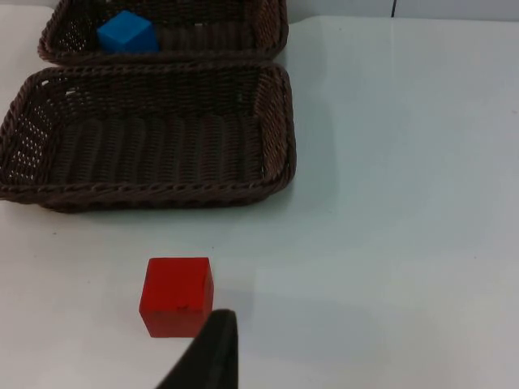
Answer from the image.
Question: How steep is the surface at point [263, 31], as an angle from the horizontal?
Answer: 62°

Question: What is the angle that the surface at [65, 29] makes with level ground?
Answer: 73°

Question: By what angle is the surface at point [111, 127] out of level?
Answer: 0°

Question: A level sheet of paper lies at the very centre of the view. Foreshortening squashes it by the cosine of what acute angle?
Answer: 41°

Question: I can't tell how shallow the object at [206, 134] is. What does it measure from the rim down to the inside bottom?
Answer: 5.0 cm

